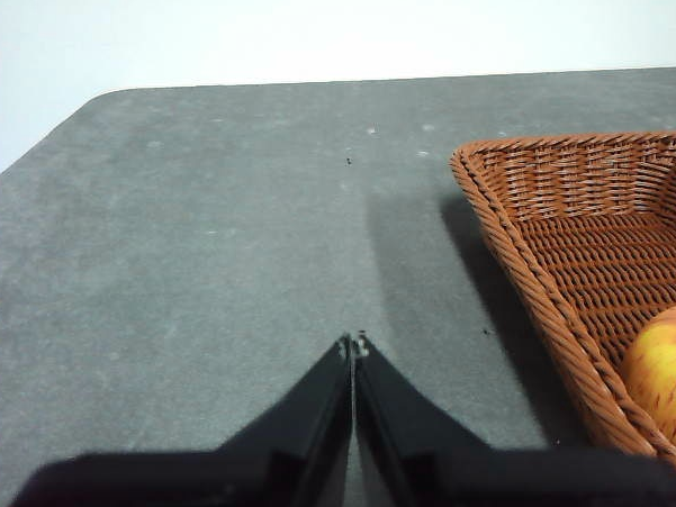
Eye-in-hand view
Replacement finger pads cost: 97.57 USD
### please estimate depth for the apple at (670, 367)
Approx. 7.4 inches

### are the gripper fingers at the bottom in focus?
No, the dark gripper fingers look blurry, while the table behind them is sharper.

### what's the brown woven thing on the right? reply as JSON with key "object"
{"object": "wicker basket"}

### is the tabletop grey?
Yes, it's grey

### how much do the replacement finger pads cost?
97.57 USD

